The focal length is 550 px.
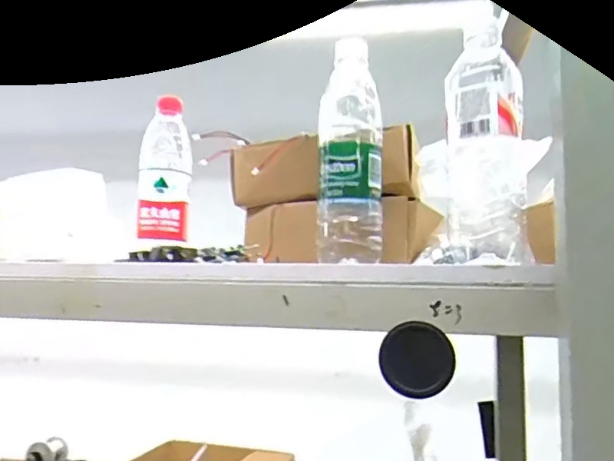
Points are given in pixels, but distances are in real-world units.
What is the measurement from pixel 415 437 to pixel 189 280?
2376 mm

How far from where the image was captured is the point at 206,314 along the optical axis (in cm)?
52.9

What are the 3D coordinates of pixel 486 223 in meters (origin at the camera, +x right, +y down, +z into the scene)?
(0.170, -0.006, 0.522)

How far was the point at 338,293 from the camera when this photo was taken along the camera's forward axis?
49.4cm

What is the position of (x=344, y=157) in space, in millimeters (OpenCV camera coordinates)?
(36, -70, 536)

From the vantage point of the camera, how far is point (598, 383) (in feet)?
1.510

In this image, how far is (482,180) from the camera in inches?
20.30

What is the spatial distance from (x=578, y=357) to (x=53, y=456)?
114.7 centimetres

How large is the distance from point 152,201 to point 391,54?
1.651 feet

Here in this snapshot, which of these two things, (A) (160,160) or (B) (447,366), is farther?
(A) (160,160)

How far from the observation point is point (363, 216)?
54.7 cm

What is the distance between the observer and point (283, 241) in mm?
592

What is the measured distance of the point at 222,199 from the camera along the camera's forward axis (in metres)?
0.726

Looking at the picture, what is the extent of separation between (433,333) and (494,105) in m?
0.200

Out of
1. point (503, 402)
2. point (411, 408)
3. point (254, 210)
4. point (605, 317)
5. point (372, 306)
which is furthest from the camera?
point (411, 408)

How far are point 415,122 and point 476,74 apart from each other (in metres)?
0.429

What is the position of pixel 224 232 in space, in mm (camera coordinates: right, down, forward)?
(-108, 3, 723)

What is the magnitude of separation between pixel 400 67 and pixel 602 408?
25.48 inches

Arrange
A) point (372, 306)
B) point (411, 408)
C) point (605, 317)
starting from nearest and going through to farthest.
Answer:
point (605, 317)
point (372, 306)
point (411, 408)

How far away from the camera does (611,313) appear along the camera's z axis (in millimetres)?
417

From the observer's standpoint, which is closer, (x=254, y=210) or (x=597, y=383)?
(x=597, y=383)

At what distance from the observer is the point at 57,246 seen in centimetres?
62.2
